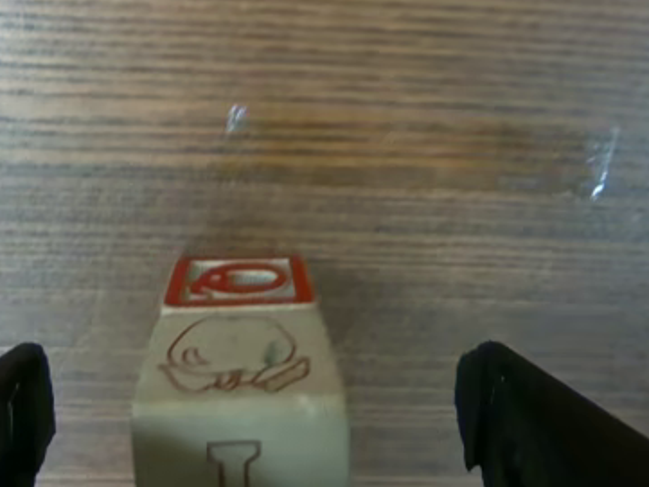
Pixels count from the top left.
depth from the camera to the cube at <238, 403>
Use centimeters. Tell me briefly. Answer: Approximately 8 centimetres.
